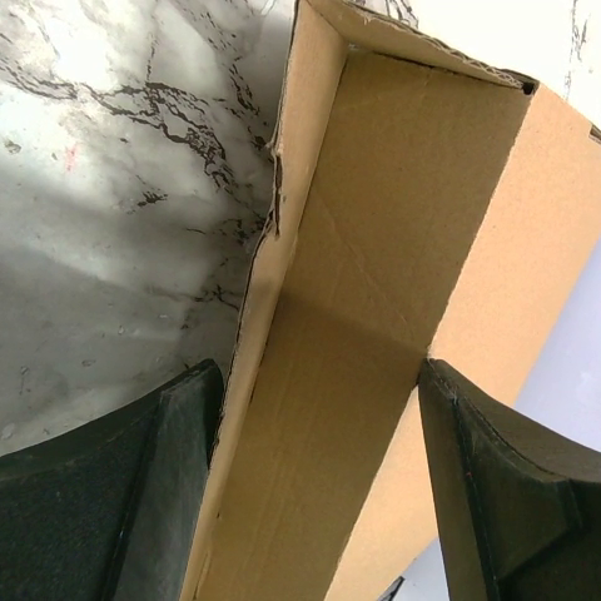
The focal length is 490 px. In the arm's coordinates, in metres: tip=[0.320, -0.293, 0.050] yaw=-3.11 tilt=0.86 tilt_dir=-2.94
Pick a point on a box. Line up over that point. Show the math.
Box: at (445, 199)
Spot straight below the gripper: (270, 334)
Gap right in the picture ≈ 0.037 m
Gap up in the picture ≈ 0.047 m
Picture right, in the arm's axes = (cos(yaw), sin(yaw)) = (cos(-3.11), sin(-3.11)) = (-1.000, -0.032)
Picture up, in the arm's axes = (-sin(yaw), cos(yaw)) = (0.032, -1.000)
Move = gap right × picture right + gap up × picture up = 0.037 × (-1.000, -0.032) + 0.047 × (0.032, -1.000) = (-0.035, -0.048) m
Target = tip + move = (0.320, -0.293) + (-0.035, -0.048) = (0.285, -0.341) m
Distance to move = √((-0.035)² + (-0.048)²) = 0.059 m
Lined up to begin with (within 0.02 m)? 0.059 ≥ 0.02, so no
